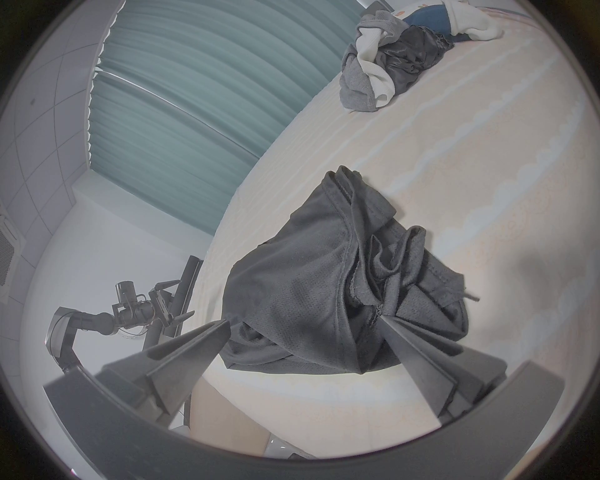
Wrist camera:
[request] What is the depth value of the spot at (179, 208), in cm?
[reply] 205.4 cm
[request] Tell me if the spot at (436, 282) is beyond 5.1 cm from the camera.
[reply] yes
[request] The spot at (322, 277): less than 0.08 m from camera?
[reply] no
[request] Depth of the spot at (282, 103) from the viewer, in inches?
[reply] 45.1 in
